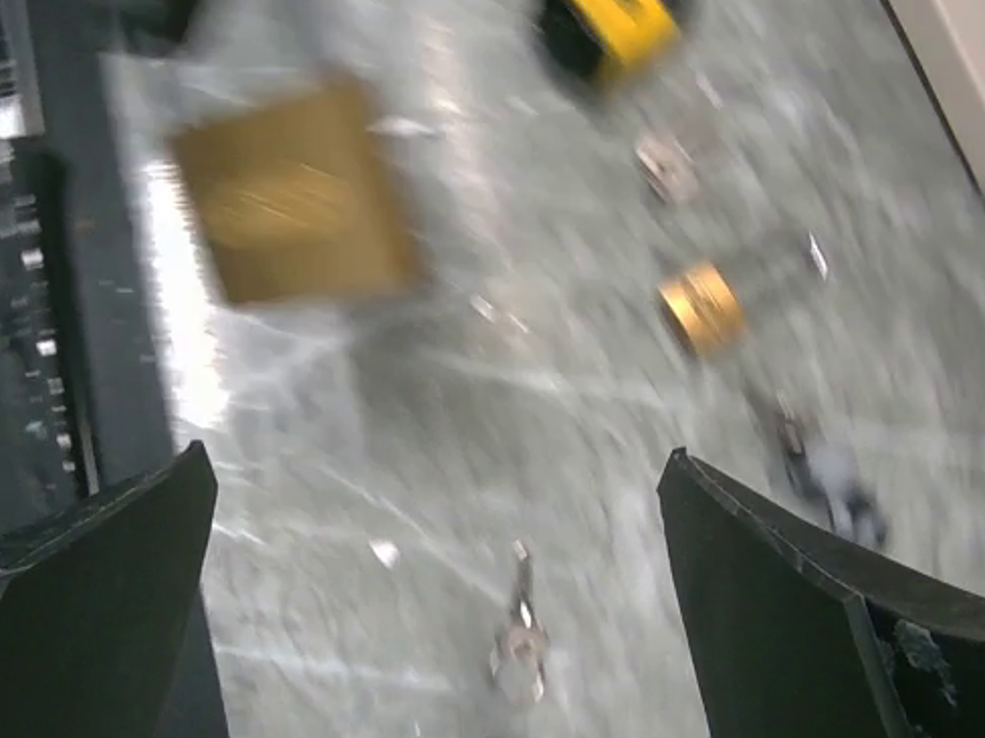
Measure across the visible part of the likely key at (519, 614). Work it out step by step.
True span ~ 6.0 cm
Endpoints: (515, 700), (523, 545)
Apparent span = sqrt((523 - 515)**2 + (700 - 545)**2) = 155 px
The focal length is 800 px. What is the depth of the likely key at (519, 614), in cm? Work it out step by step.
Distance from the camera = focal length * true span / apparent span = 800 * 6.0 / 155 = 31.0 cm
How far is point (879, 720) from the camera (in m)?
0.070
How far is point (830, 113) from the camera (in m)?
0.353
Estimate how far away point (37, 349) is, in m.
0.317
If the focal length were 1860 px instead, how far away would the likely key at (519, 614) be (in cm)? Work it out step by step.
Distance from the camera = focal length * true span / apparent span = 1860 * 6.0 / 155 = 72.0 cm
